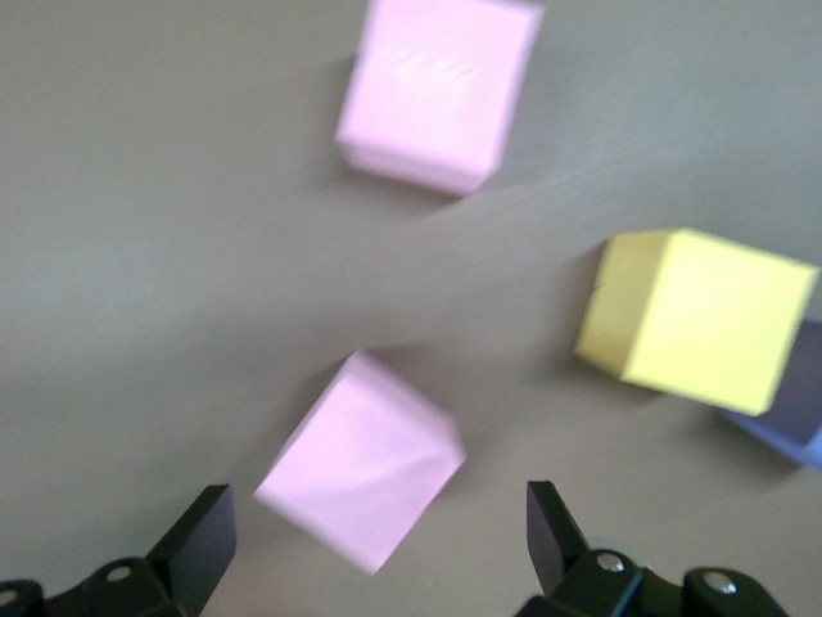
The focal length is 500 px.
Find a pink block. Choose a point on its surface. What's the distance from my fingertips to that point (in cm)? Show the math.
Where the fingertips would meet: at (381, 491), depth ≈ 16.4 cm
Pink block: at (358, 477), depth ≈ 20.3 cm
Ahead = object depth - fingertip depth = 20.3 - 16.4 = 3.9 cm
Right of the fingertips ≈ -1.2 cm
Down from the fingertips ≈ 0.8 cm
Total distance = √(ahead² + right² + down²) = √(3.9² + (-1.2)² + 0.8²) = 4.2 cm
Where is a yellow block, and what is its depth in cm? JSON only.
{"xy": [692, 321], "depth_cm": 19.6}
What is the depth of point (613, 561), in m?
0.10
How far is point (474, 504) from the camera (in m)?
0.27
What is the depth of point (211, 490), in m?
0.14
